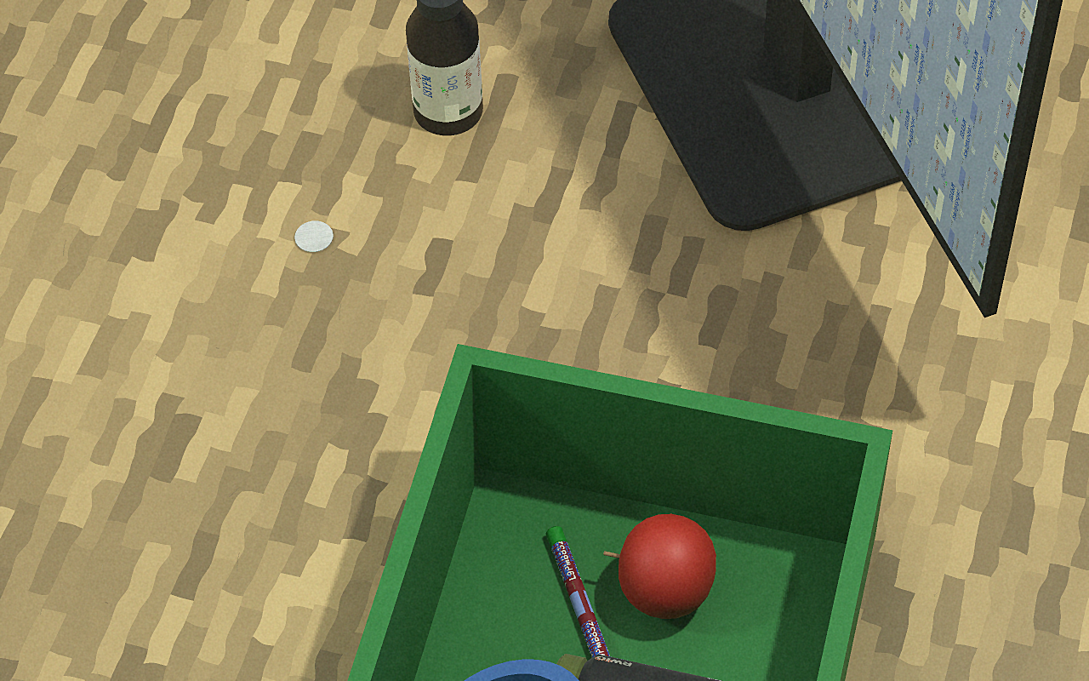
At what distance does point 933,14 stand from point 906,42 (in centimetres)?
5.5

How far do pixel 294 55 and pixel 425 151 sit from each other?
12.7 centimetres

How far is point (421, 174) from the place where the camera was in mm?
1790

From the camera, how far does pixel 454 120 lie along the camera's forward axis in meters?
1.795

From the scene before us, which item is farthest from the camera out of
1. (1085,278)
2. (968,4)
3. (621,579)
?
(1085,278)

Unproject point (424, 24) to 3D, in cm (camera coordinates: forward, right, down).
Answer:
(173.1, -7.9, -20.6)

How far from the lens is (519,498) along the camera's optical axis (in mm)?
1641

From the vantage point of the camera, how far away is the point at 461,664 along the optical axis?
1.578 m

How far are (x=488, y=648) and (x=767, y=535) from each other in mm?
186

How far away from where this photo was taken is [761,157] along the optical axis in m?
1.780

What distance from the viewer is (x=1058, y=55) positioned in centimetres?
183.7

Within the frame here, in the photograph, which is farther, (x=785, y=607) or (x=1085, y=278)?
(x=1085, y=278)

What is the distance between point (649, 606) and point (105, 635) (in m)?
0.329

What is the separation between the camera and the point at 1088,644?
5.183 ft

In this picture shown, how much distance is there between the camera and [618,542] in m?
1.622

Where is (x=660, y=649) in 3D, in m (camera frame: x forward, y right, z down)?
(1.581, 0.069, 0.184)

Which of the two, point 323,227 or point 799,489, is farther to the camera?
point 323,227
